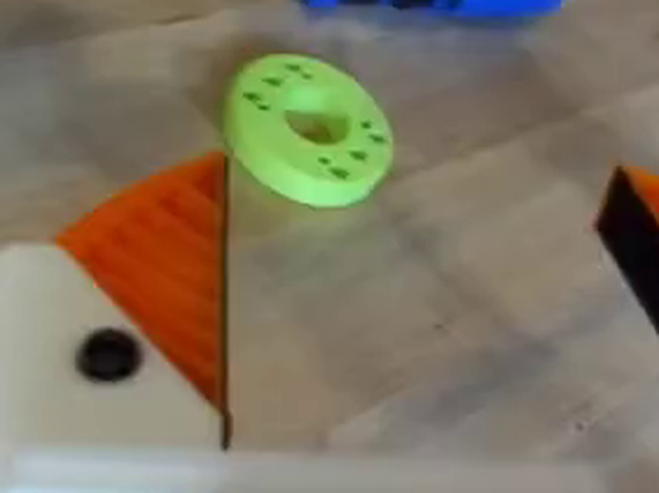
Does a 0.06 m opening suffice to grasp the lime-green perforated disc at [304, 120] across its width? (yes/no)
no
